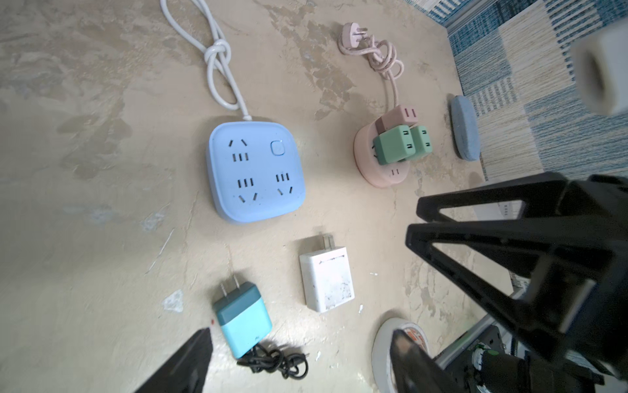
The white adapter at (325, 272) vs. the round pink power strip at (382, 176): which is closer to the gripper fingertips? the white adapter
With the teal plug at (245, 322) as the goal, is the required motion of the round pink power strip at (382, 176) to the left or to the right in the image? left
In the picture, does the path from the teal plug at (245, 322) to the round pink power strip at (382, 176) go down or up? up
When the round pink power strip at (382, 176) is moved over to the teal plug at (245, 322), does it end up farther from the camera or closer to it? closer
